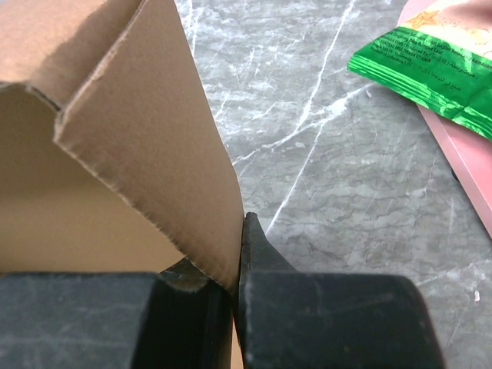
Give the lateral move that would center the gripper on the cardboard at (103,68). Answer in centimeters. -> 2.0 to the left
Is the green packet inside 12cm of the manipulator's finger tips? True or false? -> False
